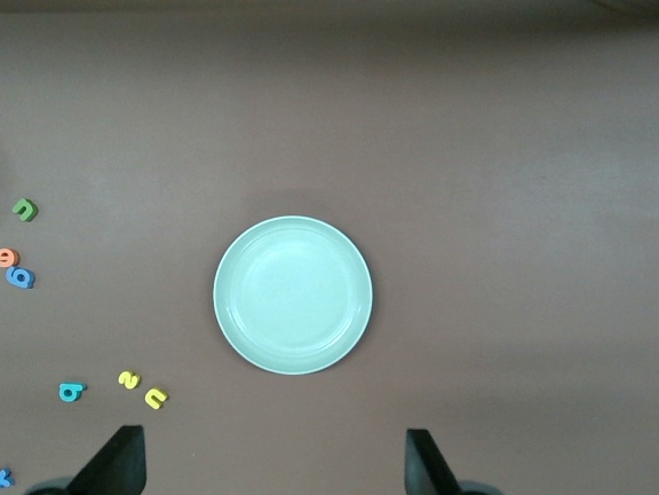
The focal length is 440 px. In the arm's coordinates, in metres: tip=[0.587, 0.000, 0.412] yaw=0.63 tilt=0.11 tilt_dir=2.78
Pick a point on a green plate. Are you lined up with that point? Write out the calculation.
Green plate: pixel (293, 295)
Spot straight below the gripper: (316, 314)
Gap right in the image ~ -0.029 m
Gap up in the image ~ 0.025 m
Image right, in the arm's axes = (cos(yaw), sin(yaw)) = (cos(0.63), sin(0.63)) = (0.808, 0.589)
Image up, in the arm's axes = (-sin(yaw), cos(yaw)) = (-0.589, 0.808)
Move = gap right * image right + gap up * image up = -0.029 * (0.808, 0.589) + 0.025 * (-0.589, 0.808) = (-0.038, 0.003) m
Target = tip + move = (0.587, 0.000) + (-0.038, 0.003) = (0.549, 0.003) m
Distance to move = sqrt((-0.038)**2 + 0.003**2) = 0.038 m
Lined up (within 0.02 m)? 0.038 >= 0.02, so no
